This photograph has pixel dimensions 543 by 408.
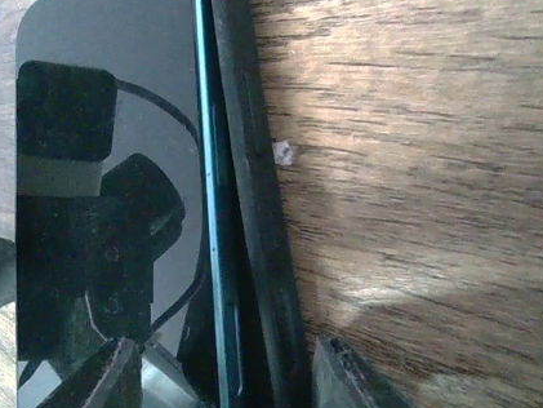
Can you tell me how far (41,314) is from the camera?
135 millimetres

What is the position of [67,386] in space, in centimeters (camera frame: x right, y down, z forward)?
(-2.9, 2.6, 7.0)

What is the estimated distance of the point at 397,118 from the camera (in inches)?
3.70

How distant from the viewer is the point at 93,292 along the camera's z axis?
123 mm

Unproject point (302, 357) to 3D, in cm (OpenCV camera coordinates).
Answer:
(0.6, 3.0, 10.0)

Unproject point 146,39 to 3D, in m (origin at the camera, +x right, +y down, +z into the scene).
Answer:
(-0.029, -0.038, 0.113)

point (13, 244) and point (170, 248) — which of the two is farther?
point (13, 244)

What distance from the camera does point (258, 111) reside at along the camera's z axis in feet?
0.340

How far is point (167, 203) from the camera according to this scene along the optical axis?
0.357 feet

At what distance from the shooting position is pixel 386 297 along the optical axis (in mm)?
95

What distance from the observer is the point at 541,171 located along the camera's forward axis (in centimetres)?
8.1

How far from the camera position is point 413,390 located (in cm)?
9.2

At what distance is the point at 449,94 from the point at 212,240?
0.167ft

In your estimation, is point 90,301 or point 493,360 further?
point 90,301

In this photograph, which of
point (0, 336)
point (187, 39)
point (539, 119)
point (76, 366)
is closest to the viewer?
point (539, 119)

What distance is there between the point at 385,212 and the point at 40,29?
111 mm

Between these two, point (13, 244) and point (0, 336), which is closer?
point (13, 244)

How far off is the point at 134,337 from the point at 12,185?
3.98 inches

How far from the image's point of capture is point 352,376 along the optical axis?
3.04 inches

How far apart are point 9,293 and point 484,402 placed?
0.125 m

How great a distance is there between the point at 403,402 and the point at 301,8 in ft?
0.255

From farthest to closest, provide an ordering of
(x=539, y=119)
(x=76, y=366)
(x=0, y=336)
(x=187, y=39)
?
(x=0, y=336) > (x=76, y=366) > (x=187, y=39) > (x=539, y=119)
